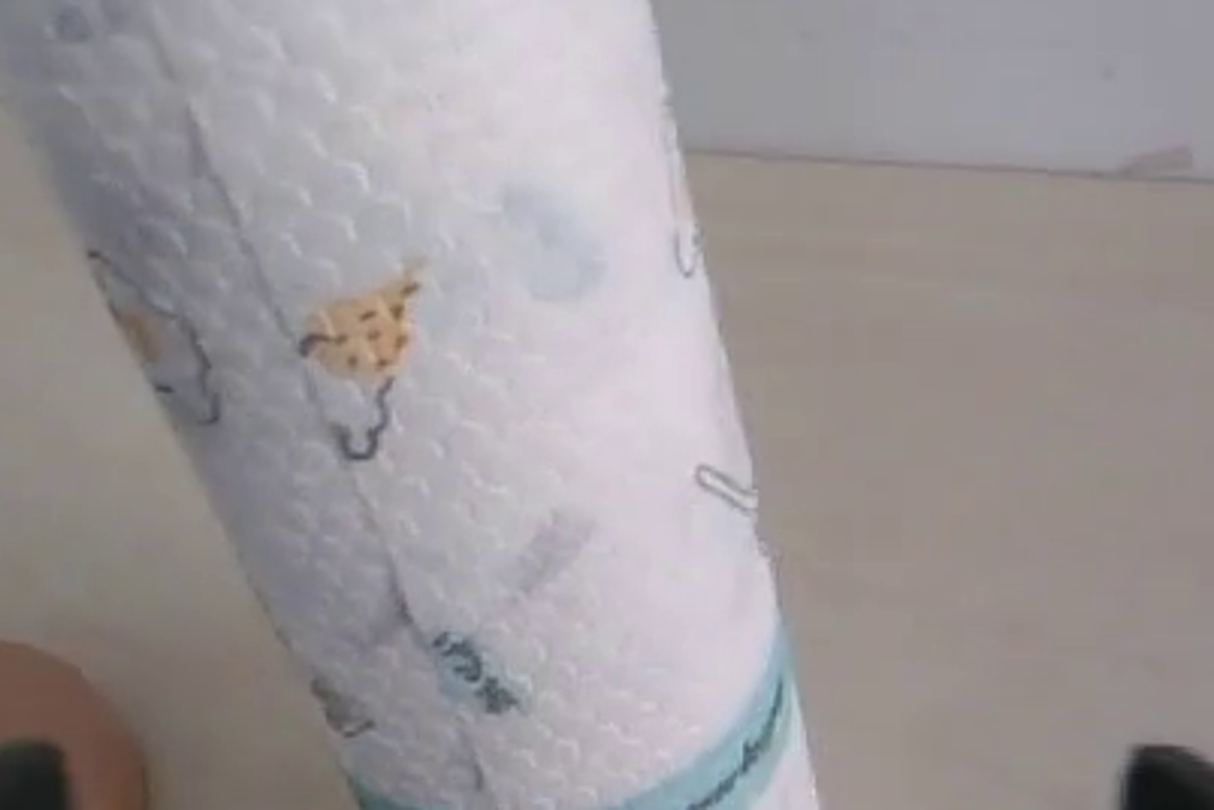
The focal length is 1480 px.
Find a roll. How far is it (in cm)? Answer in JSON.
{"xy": [321, 46], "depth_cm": 15.2}
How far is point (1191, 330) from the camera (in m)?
0.402
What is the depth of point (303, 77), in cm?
15.3
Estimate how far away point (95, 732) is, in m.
0.360
